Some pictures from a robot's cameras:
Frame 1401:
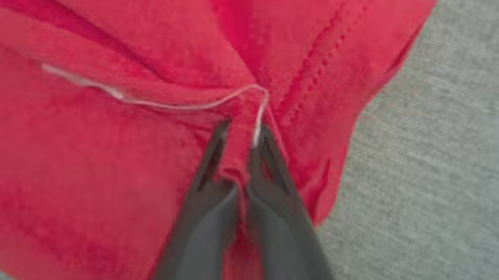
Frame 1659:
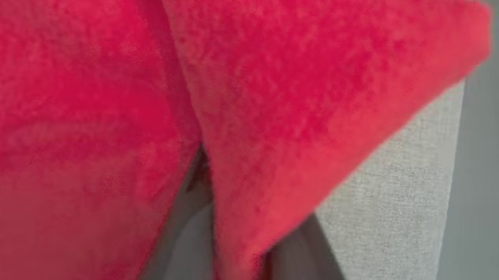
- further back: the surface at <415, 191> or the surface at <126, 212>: the surface at <415, 191>
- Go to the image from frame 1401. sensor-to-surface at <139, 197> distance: 117 millimetres
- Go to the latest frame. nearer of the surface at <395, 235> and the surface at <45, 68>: the surface at <45, 68>
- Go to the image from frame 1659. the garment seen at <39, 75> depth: 145 millimetres
